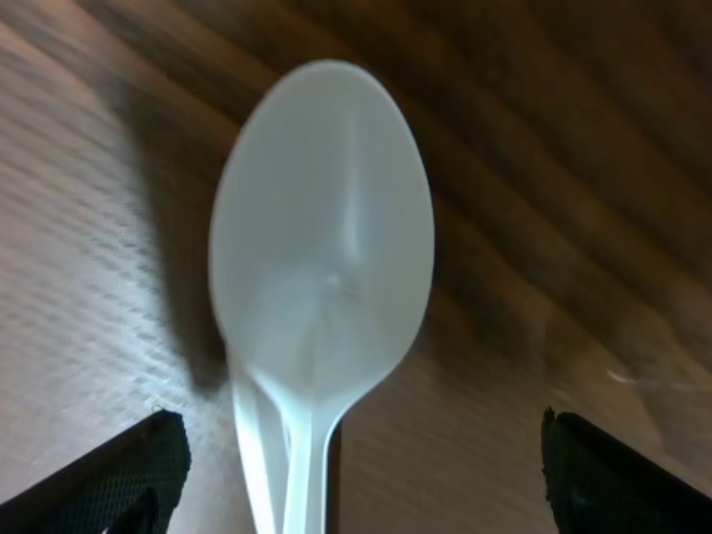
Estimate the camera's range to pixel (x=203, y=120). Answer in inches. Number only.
3.2
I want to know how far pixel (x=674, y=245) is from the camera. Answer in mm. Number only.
93
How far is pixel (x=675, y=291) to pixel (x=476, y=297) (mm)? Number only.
41
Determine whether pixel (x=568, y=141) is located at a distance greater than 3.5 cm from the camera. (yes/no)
Yes
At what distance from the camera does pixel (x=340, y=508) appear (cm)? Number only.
12.3
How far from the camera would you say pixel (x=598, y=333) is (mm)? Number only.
101
